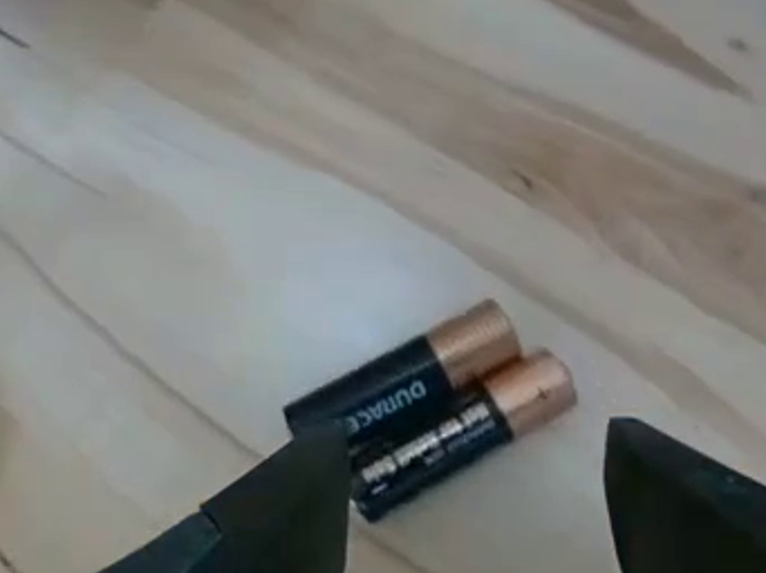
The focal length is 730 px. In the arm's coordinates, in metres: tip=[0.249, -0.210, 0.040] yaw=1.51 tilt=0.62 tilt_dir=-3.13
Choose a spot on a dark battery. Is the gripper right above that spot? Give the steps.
Dark battery: at (397, 392)
Where the gripper would land: (468, 466)
Error right in the picture: about -0.014 m
Error up in the picture: about 0.014 m
Picture right, in the arm's axes = (cos(yaw), sin(yaw)) = (cos(1.51), sin(1.51)) = (0.061, 0.998)
Picture up, in the arm's axes = (-sin(yaw), cos(yaw)) = (-0.998, 0.061)
Move = error right * picture right + error up * picture up = -0.014 * (0.061, 0.998) + 0.014 * (-0.998, 0.061) = (-0.015, -0.013) m
New position = tip + move = (0.249, -0.210) + (-0.015, -0.013) = (0.234, -0.223) m
Length of the move = sqrt((-0.015)^2 + (-0.013)^2) = 0.01985 m
Lined up (within 0.02 m)? 0.01985 < 0.02, so yes
